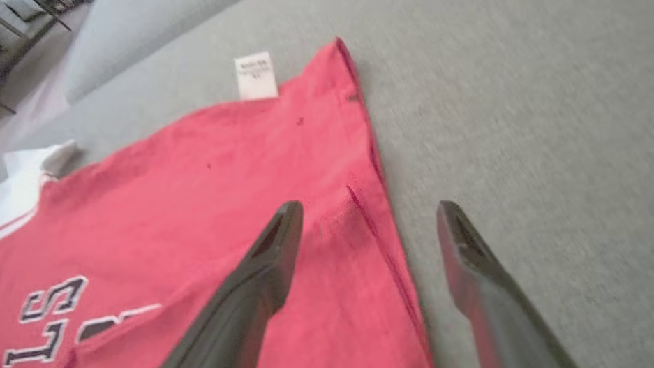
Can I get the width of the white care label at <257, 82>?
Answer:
Approximately 0.027 m.
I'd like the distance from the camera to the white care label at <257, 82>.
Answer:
Approximately 0.251 m.
